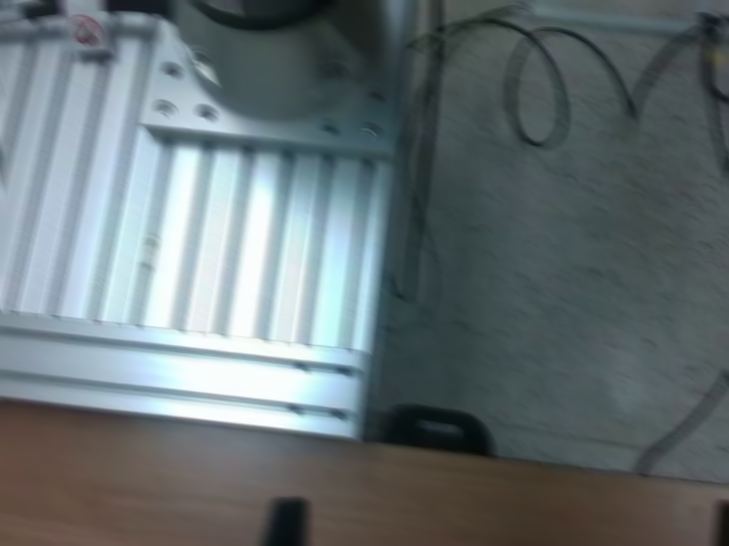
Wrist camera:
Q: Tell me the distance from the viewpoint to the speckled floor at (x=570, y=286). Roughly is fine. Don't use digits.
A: one thousand three hundred one millimetres
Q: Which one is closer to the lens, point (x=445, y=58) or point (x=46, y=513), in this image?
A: point (x=46, y=513)
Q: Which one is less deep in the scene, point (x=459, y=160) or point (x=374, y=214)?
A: point (x=374, y=214)
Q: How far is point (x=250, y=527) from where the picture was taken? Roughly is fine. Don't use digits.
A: five hundred seventeen millimetres
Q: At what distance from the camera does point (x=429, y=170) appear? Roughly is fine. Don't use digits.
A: one thousand three hundred fifty-two millimetres
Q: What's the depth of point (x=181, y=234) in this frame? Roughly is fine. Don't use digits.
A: five hundred seven millimetres
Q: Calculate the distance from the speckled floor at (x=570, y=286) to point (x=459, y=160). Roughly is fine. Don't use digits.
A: three hundred eighteen millimetres
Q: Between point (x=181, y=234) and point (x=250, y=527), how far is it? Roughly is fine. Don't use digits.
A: two hundred twenty-one millimetres
